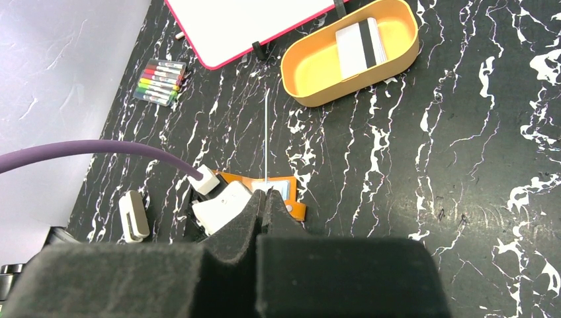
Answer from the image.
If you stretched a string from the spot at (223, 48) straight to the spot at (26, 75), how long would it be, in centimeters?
48.1 cm
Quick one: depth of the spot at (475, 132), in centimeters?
32.4 cm
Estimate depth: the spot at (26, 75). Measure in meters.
0.639 m
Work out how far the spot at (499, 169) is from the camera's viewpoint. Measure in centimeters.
30.4 cm
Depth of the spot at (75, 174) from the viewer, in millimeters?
735 mm
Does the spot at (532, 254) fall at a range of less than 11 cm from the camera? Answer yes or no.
no
